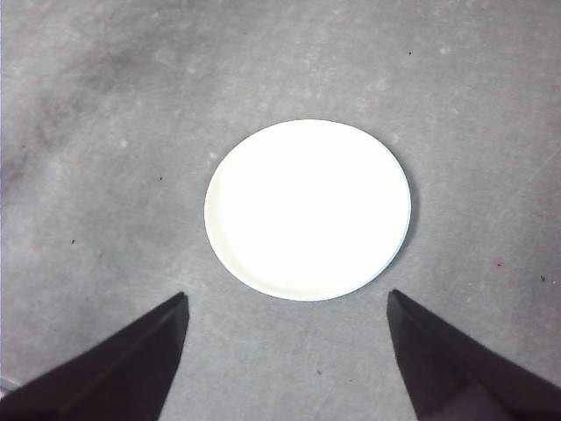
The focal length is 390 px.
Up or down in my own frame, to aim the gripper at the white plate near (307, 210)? Down.
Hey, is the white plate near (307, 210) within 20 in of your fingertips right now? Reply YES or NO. YES.
